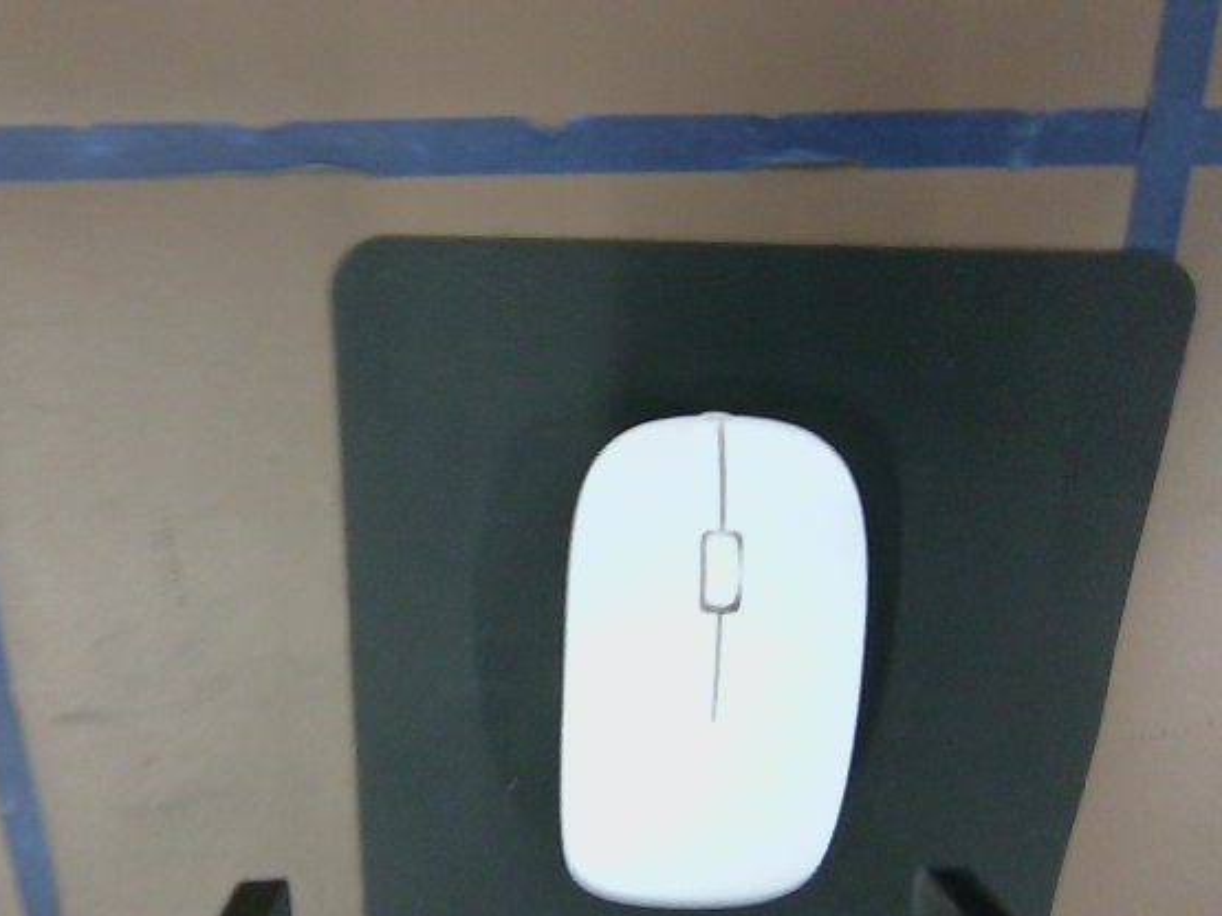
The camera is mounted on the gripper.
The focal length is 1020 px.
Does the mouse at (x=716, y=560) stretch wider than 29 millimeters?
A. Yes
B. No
A
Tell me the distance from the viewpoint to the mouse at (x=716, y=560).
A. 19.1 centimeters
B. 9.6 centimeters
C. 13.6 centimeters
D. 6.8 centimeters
A
